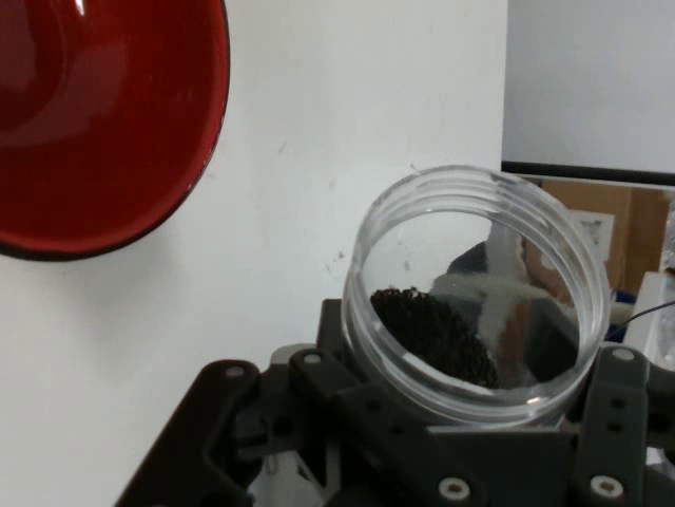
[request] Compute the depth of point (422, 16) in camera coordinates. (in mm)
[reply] Roughly 574 mm from the viewpoint.
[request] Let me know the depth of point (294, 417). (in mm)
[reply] Its depth is about 138 mm.
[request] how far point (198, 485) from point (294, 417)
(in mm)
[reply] The distance is about 38 mm.
